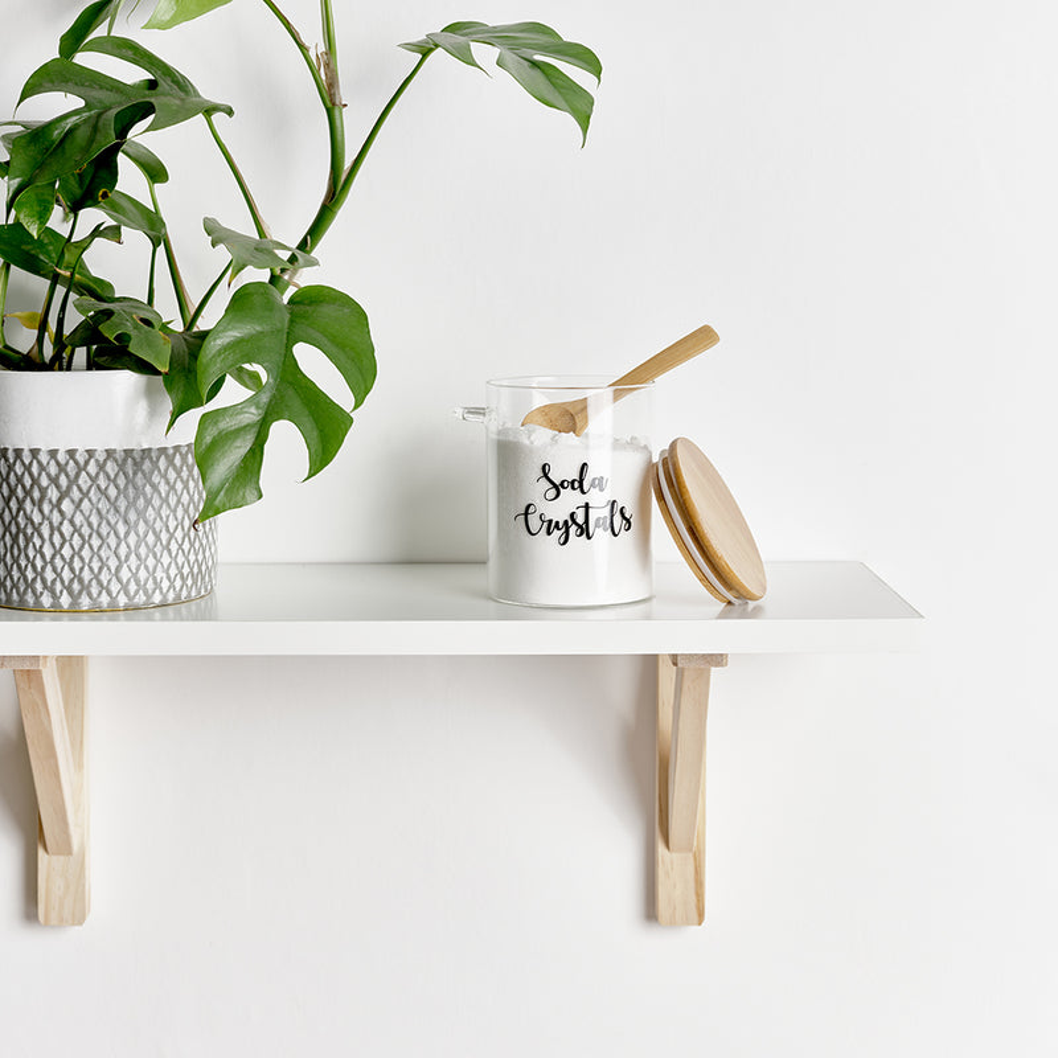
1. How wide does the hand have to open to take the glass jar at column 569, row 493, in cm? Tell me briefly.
Maybe 9.4 cm.
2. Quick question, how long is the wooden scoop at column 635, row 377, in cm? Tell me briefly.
It's 12.8 cm long.
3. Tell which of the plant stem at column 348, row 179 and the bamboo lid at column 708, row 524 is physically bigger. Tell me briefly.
I think the plant stem.
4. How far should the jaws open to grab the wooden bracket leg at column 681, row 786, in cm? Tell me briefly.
3.0 cm or so.
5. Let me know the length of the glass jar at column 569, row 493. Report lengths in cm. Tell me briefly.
Probably 13.5 cm.
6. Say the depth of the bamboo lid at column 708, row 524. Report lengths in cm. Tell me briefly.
Close to 110.1 cm.
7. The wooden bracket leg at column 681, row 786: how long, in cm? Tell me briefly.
I'd say 17.8 cm.
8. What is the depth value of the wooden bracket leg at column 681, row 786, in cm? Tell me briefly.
122.0 cm.
